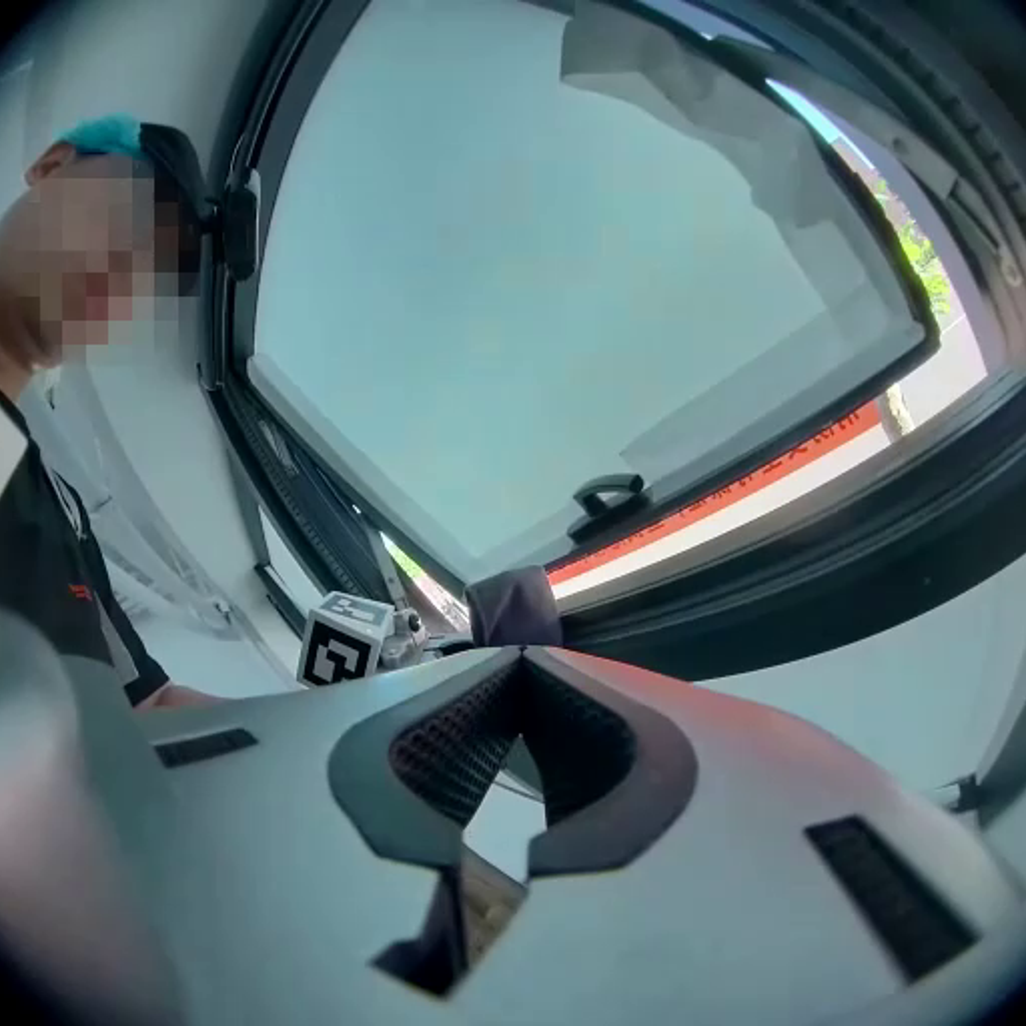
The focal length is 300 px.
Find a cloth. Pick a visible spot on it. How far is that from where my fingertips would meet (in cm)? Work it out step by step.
Where the fingertips would meet: pixel (512, 649), depth: about 10.7 cm
Cloth: pixel (516, 608), depth: about 25.2 cm
Ahead = object depth - fingertip depth = 25.2 - 10.7 = 14.5 cm
Right of the fingertips: about -0.6 cm
Down from the fingertips: about 3.4 cm
Distance = sqrt(ahead^2 + right^2 + down^2) = sqrt(14.5^2 + (-0.6)^2 + 3.4^2) = 14.9 cm
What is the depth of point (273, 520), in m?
0.497
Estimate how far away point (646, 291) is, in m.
0.237
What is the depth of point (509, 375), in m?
0.347
